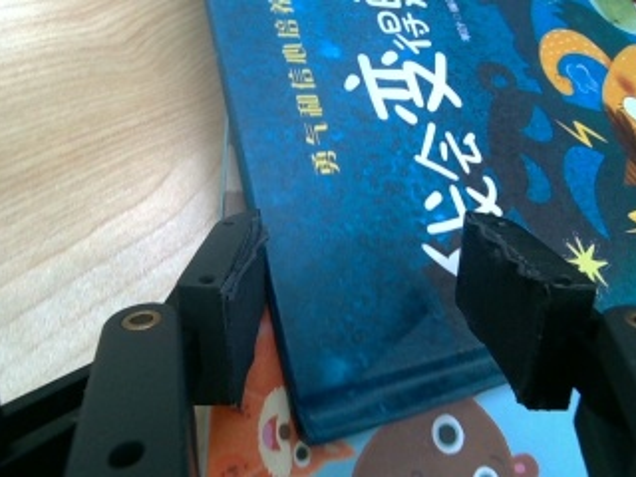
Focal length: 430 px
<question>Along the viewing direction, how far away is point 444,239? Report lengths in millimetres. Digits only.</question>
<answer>123</answer>
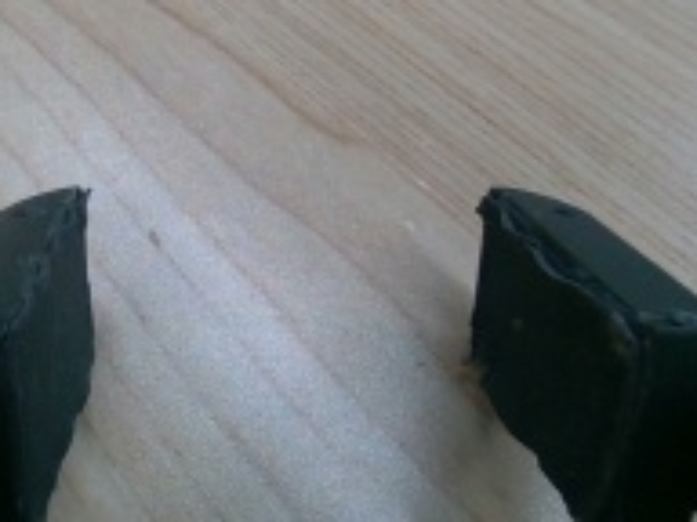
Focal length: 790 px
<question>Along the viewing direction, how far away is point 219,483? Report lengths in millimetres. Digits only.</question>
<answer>100</answer>
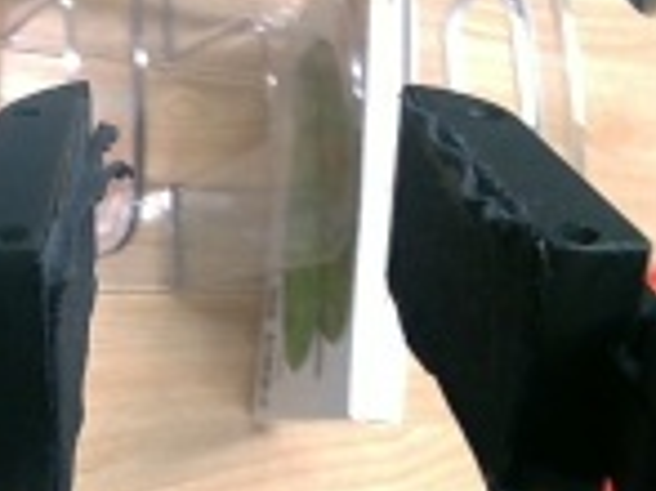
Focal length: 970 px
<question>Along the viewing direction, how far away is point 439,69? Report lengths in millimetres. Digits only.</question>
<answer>400</answer>
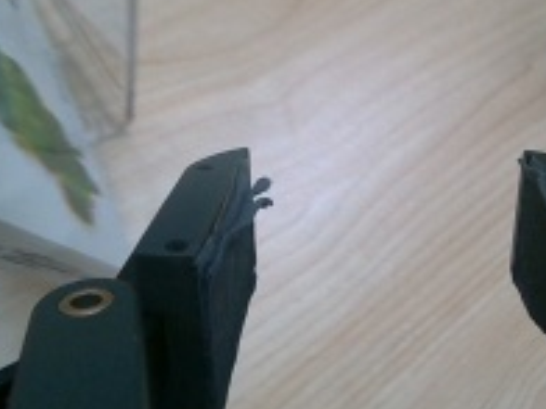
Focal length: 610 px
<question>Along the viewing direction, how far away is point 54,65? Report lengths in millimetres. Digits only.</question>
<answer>248</answer>
